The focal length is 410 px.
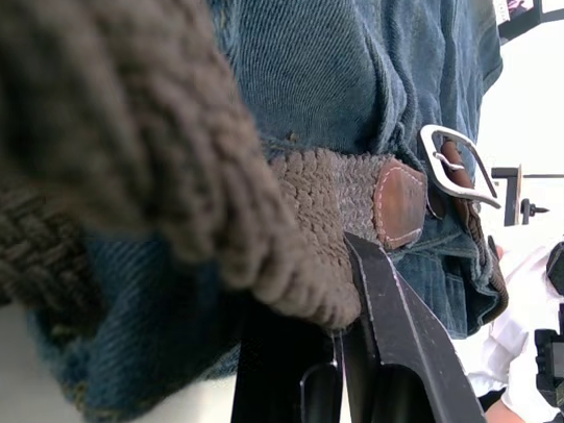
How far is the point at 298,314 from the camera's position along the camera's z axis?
6.1 cm

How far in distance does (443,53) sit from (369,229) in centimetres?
14.7

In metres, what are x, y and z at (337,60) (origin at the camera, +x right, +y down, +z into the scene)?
(0.014, -0.038, 0.102)

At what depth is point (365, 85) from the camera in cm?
11.2

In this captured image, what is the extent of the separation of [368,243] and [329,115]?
41 millimetres

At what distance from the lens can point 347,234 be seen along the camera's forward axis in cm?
9.0

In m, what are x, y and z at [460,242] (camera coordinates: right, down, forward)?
(0.079, 0.014, 0.179)

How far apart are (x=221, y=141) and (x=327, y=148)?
57mm

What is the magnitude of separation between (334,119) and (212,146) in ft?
0.204

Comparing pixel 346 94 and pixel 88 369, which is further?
pixel 346 94

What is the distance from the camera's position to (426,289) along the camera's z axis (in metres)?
0.167

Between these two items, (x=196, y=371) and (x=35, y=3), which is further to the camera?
(x=196, y=371)

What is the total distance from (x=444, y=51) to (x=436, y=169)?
0.094 meters

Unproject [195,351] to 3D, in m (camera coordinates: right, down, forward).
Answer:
(-0.014, 0.023, 0.067)

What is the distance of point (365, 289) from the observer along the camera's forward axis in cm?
6.8

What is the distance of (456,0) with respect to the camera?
0.257 m

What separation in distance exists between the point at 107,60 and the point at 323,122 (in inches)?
2.74

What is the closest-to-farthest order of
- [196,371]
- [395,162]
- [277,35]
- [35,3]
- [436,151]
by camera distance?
[35,3] → [196,371] → [277,35] → [395,162] → [436,151]

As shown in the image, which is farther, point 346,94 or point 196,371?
point 346,94

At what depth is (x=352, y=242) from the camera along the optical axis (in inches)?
3.37

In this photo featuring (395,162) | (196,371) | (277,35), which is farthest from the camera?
(395,162)

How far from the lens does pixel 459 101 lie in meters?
0.265

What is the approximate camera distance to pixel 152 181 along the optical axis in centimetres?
5.4
